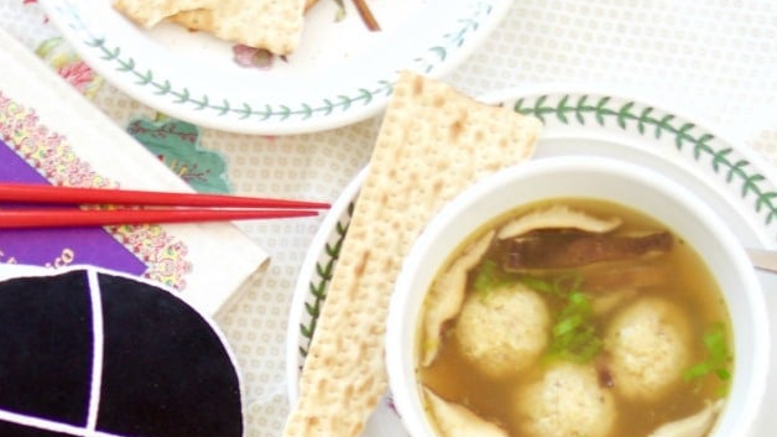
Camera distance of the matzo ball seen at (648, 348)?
80.8 cm
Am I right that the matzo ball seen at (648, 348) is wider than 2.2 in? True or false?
false
